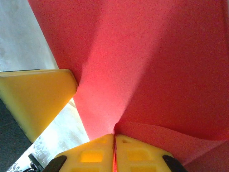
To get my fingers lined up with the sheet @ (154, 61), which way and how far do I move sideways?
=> 15 mm to the right
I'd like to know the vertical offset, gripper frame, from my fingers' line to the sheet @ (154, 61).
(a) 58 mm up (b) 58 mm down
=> (a)
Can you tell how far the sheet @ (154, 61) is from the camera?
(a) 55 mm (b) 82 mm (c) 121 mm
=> (a)
